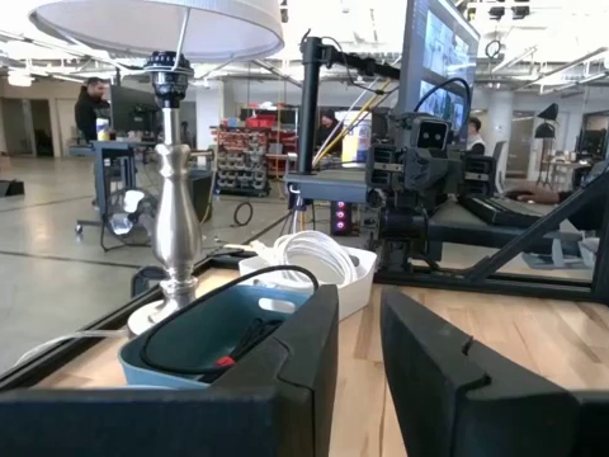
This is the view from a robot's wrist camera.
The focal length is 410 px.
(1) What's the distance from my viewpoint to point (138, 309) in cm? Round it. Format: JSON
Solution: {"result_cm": 52}
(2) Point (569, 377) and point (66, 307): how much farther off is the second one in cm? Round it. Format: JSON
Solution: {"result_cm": 189}
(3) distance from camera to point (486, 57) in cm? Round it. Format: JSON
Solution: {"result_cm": 394}
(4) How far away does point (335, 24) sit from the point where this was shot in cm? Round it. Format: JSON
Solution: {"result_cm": 388}
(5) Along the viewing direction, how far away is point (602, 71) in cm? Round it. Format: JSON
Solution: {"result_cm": 381}
